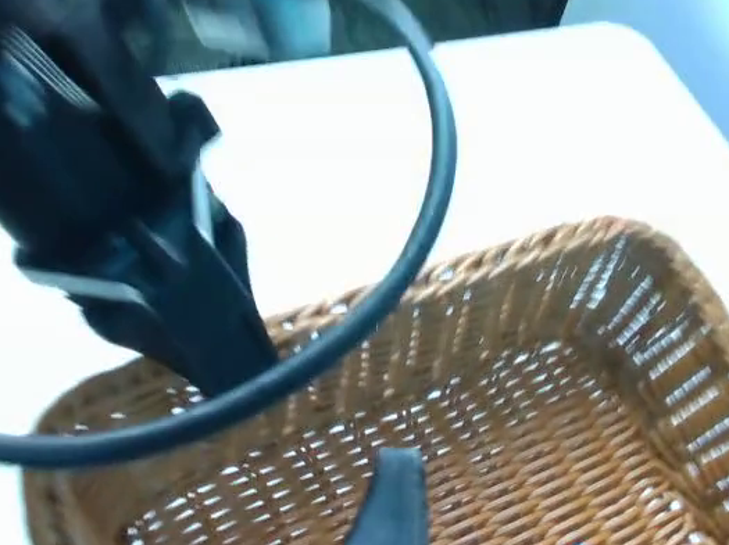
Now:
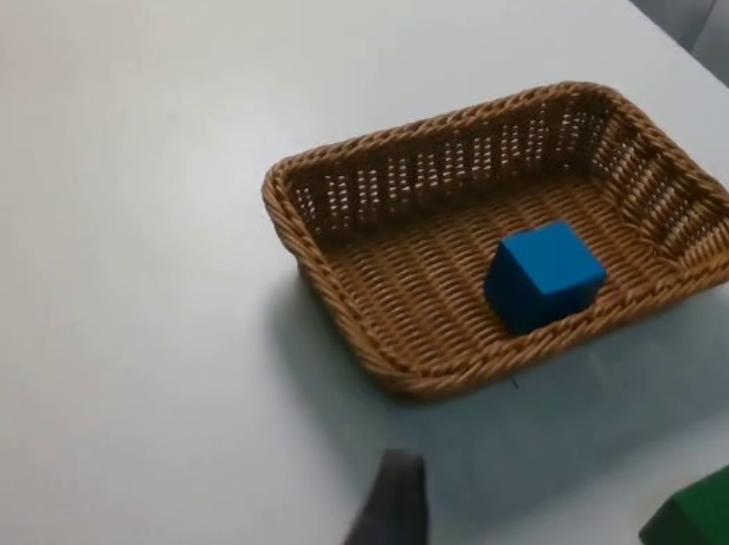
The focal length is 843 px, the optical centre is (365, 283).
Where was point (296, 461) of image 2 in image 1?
out of view
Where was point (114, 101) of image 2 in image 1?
hidden
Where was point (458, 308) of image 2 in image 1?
out of view
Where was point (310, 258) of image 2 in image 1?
out of view
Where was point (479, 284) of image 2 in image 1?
out of view
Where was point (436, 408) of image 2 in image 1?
out of view
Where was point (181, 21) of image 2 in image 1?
hidden
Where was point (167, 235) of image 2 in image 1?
hidden
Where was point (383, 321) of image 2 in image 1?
out of view
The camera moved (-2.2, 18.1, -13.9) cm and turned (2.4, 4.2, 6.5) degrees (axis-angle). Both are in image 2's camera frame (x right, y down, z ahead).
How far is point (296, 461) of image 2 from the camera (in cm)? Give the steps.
Same point in image 1: out of view, so can't triangulate
Depth ≈ 48.1 cm
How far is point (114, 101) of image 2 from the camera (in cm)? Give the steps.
Same point in image 1: hidden, so can't triangulate
Depth ≈ 65.8 cm
